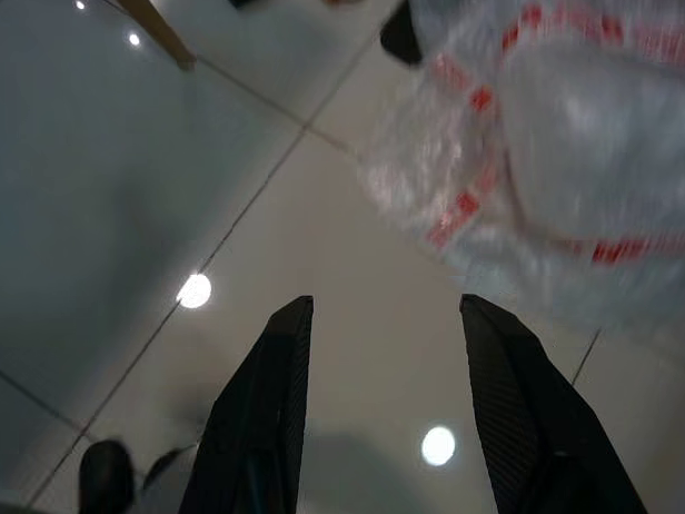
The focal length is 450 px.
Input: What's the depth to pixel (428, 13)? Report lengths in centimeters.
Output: 68.3 centimeters.
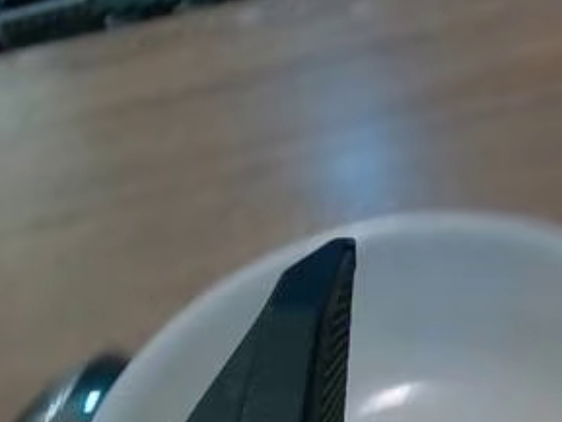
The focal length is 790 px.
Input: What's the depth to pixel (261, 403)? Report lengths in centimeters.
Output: 7.8 centimeters.
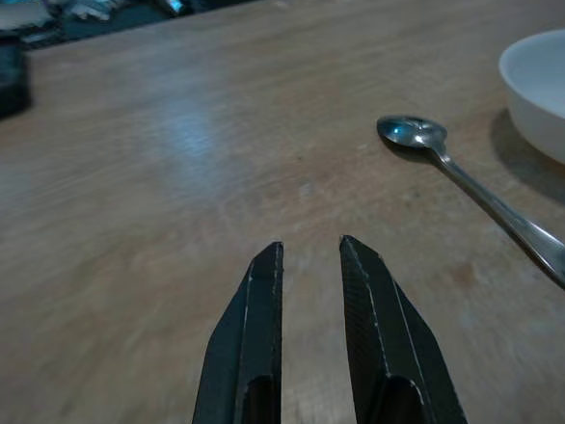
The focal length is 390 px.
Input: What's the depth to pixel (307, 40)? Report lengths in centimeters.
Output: 46.0 centimeters.
